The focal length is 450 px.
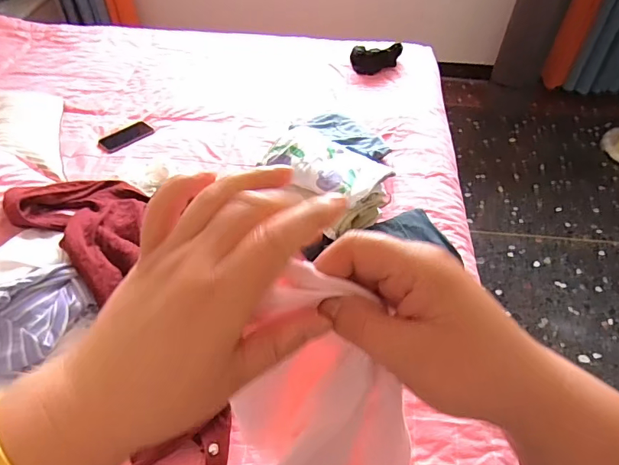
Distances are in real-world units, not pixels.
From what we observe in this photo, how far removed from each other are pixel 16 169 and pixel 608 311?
1.736 m

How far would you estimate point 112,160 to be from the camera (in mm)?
1128

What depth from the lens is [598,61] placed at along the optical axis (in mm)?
2030

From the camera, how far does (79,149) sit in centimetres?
117.5

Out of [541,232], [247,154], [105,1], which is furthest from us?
[105,1]

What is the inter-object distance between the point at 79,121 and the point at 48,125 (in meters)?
0.120

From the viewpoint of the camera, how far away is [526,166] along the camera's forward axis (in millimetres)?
1919

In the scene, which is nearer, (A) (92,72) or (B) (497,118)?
(A) (92,72)

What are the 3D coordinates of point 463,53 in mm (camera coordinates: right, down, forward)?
(749, -868, 2170)

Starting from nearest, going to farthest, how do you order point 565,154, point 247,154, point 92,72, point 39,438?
point 39,438
point 247,154
point 92,72
point 565,154

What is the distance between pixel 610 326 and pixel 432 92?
3.092ft

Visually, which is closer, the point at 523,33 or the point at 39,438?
the point at 39,438

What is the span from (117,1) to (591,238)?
7.702 ft

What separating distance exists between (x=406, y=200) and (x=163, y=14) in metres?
1.853

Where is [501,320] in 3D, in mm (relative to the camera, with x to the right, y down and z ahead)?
(85, 39, 197)

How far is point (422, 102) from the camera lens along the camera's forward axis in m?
1.302

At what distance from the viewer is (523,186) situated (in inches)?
72.29

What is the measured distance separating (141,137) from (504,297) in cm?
126.0

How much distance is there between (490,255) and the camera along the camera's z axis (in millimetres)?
1626

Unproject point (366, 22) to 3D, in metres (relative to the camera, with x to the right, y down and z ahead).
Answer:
(0.304, -1.121, 2.384)

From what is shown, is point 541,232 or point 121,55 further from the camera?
point 541,232

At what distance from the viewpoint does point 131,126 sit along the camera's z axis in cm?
126.1

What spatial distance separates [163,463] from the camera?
0.690m
